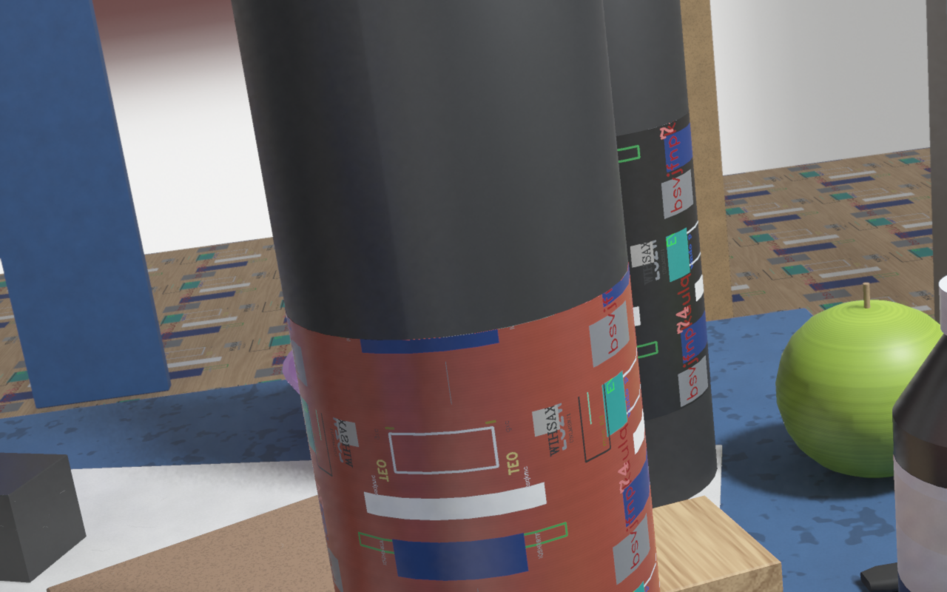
Input: Estimate depth: the spot at pixel (521, 522).
Output: The spot at pixel (521, 522) has a depth from the camera of 31.6cm.
Input: quick q: the spot at pixel (825, 490) farther from cam than the spot at pixel (7, 208)?
Output: no
Input: Given 500cm, is the spot at pixel (66, 250) nearer the camera than that?
Output: yes
Input: Judging from the image, how far is the spot at pixel (664, 586) from the spot at pixel (66, 250)?
Output: The distance from the spot at pixel (664, 586) to the spot at pixel (66, 250) is 318.5cm.
Input: Please tell me the depth of the spot at pixel (649, 423) as seen from the camera.
Output: The distance from the camera to the spot at pixel (649, 423) is 53.4cm.
Input: Is the spot at pixel (664, 586) out past 70cm from the camera?
Output: no
